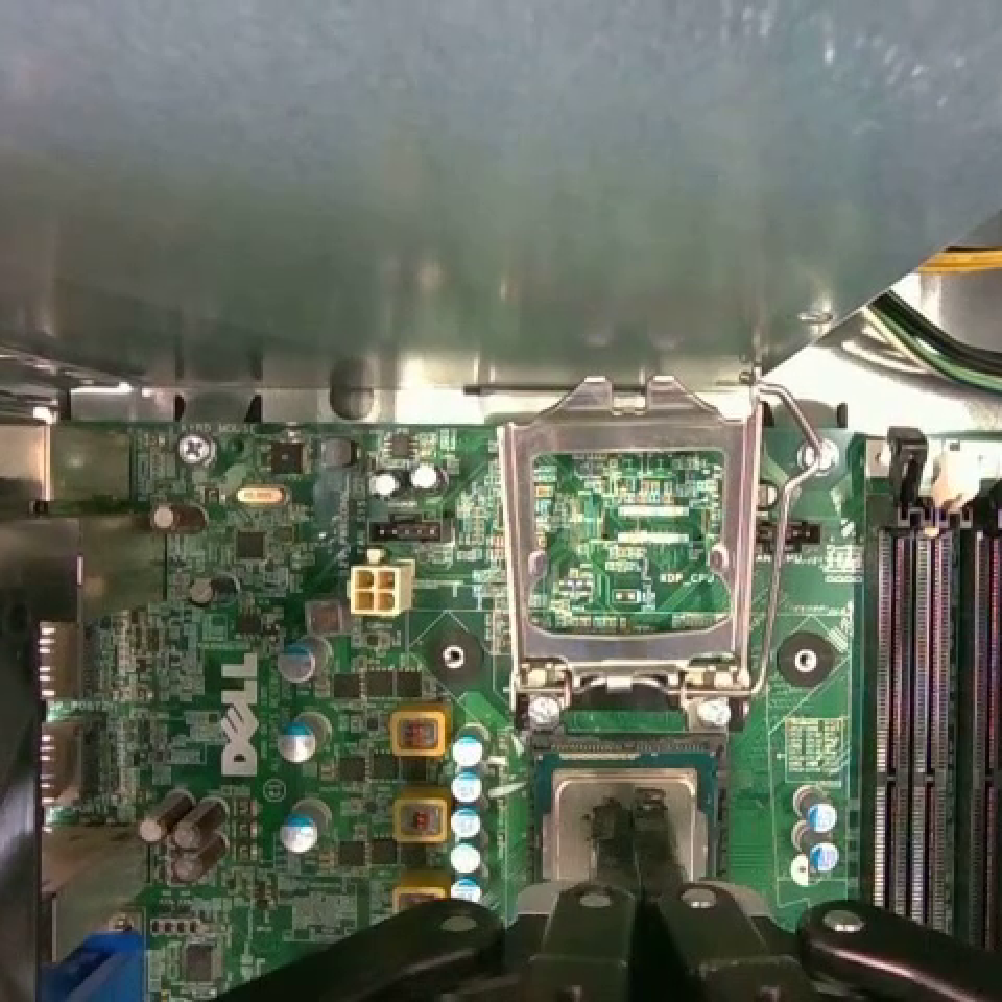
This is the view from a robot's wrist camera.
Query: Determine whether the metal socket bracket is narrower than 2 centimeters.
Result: No.
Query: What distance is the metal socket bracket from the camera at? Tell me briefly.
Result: 15.0 centimeters.
